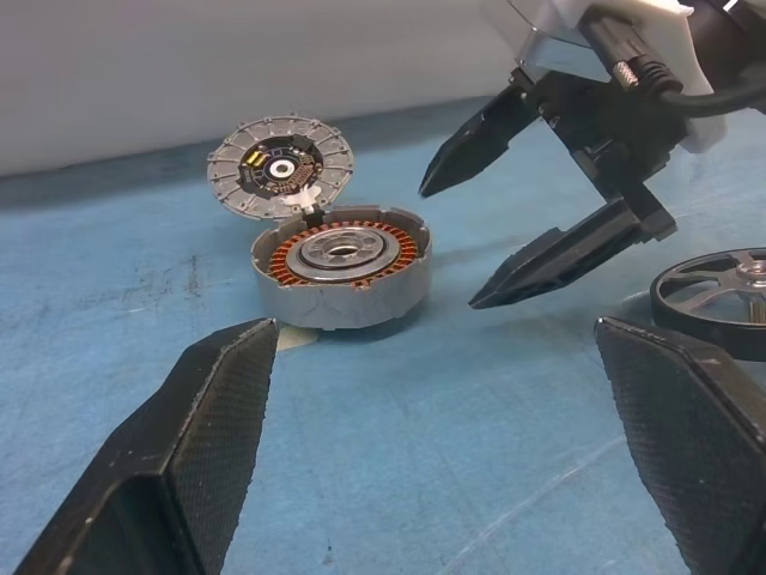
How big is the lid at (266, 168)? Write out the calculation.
Actual size: about 9.2 cm
Edge pixels: (210, 182), (350, 150)
Size in pixels = sqrt((350 - 210)^2 + (182 - 150)^2) = 144 px
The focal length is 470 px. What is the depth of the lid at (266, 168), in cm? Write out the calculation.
Depth = focal length * actual size / size in pixels = 470 * 9.2 / 144 = 30.0 cm
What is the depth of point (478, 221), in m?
0.338
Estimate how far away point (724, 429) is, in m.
0.064
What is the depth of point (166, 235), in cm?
36.1
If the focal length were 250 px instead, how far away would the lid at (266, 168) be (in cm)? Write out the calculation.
Depth = focal length * actual size / size in pixels = 250 * 9.2 / 144 = 16.0 cm
